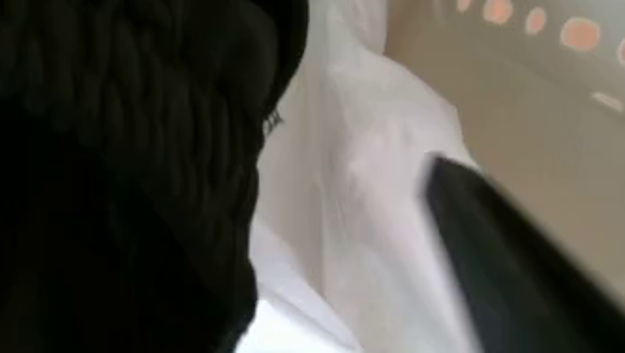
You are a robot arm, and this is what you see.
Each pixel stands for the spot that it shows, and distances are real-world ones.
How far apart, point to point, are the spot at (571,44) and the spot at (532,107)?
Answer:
About 0.040 m.
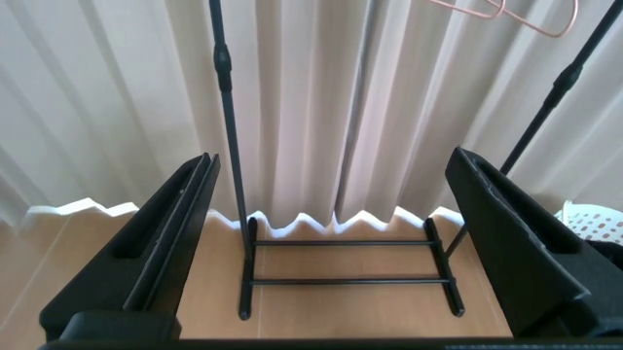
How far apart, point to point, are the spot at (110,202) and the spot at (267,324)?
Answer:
About 0.815 m.
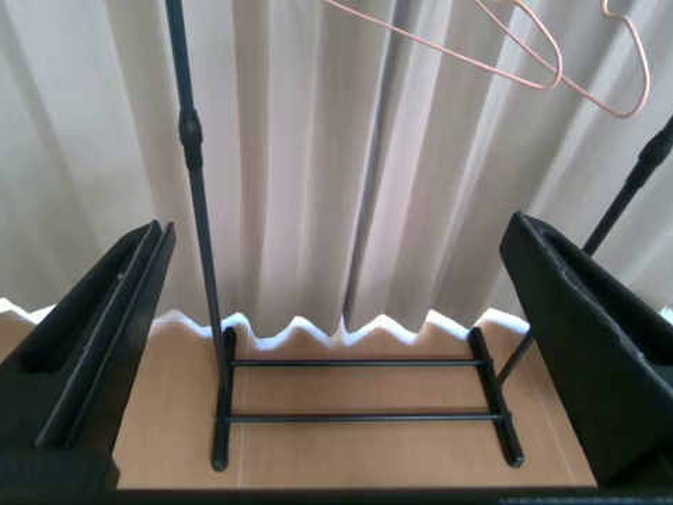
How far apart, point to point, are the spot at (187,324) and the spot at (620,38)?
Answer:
About 1.266 m.
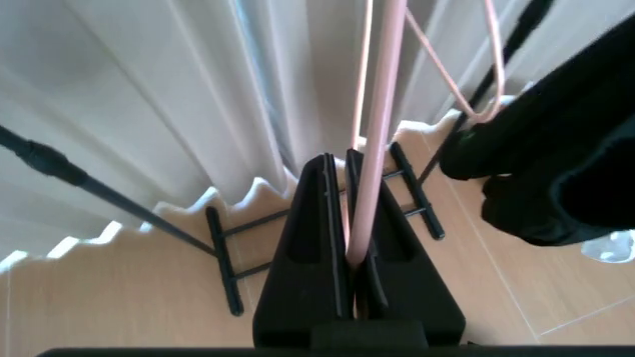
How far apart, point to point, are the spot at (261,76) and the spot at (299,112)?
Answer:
About 0.196 m.
